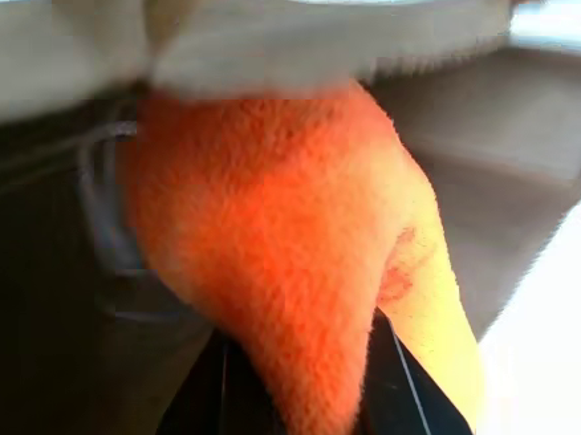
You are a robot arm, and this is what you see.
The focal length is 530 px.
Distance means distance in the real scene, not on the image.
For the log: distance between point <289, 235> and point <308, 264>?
~4mm

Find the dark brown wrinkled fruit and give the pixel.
I can't find the dark brown wrinkled fruit in this picture.

